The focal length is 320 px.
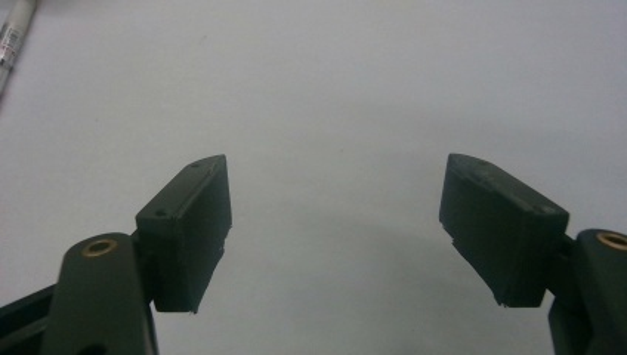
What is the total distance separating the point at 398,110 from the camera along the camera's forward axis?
0.538 ft

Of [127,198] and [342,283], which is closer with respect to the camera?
[342,283]

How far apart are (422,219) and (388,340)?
4.9 centimetres

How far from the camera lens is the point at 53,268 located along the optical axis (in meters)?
0.142

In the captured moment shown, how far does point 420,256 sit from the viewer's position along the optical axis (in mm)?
127

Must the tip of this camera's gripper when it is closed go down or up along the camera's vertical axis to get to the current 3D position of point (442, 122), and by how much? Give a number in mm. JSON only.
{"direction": "up", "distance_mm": 36}

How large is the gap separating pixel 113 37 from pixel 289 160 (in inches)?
6.61

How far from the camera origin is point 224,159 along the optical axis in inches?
3.87

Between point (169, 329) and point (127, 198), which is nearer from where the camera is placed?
point (169, 329)

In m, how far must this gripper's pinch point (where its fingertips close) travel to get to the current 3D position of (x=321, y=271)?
0.034

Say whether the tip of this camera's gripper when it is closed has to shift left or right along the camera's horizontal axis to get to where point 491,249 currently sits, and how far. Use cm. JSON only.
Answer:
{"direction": "right", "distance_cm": 3.6}

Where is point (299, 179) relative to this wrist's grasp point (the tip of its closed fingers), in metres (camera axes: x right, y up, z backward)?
(-0.015, 0.008, -0.038)

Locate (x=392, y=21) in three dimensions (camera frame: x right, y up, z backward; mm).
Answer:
(50, 97, -197)

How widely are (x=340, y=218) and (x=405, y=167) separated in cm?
3.9

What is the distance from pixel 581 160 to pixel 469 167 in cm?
9.0

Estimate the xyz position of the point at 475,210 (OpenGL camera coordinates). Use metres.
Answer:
(0.043, -0.009, -0.085)

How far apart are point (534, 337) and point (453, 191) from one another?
6.5 centimetres

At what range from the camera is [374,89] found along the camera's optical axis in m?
0.172

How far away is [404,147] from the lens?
153mm

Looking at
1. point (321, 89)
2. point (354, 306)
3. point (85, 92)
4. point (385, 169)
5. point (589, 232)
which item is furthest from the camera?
point (85, 92)

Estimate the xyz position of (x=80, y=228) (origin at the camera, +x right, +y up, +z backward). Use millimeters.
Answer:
(-109, -24, -150)

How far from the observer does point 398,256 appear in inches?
5.05

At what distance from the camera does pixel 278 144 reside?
161 millimetres

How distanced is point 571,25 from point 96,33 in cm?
30.3

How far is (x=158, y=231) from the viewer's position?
6.9 cm

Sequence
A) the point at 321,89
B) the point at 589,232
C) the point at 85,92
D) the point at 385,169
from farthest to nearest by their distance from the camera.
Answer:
1. the point at 85,92
2. the point at 321,89
3. the point at 385,169
4. the point at 589,232

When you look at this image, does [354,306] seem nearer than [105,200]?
Yes
